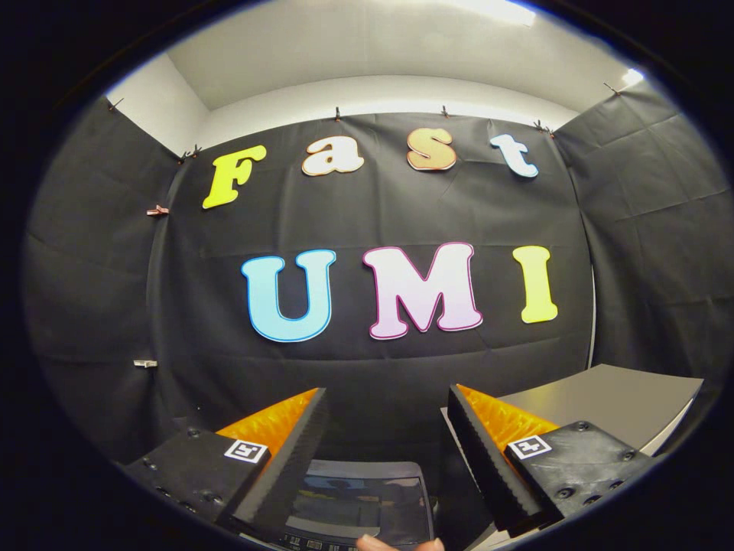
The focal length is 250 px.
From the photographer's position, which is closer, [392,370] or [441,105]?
[392,370]

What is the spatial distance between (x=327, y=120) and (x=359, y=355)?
3.800 ft

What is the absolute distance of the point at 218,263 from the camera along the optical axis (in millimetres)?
818

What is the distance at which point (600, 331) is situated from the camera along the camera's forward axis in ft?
2.16

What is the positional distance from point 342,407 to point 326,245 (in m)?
0.59

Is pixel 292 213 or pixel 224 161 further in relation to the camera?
pixel 224 161

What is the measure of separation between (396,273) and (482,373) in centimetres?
46.3

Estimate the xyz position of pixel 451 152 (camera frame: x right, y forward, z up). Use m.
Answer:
(0.332, 0.871, 0.584)

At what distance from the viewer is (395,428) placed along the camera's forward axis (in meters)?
0.63

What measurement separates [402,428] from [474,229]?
0.79 metres

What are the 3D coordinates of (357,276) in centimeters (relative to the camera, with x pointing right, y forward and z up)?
(-3.0, 78.4, -0.4)

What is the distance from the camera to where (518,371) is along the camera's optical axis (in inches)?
26.30

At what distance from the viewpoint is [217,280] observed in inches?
31.52

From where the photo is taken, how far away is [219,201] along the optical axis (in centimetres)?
89.6

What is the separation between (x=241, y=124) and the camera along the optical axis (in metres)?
1.07

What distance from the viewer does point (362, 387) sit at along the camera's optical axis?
682mm

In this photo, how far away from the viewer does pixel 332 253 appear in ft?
2.65

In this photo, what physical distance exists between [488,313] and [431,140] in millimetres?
825

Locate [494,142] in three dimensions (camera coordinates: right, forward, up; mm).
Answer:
(551, 869, 697)

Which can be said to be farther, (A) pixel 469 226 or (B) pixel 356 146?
(B) pixel 356 146

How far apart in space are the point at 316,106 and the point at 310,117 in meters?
0.13
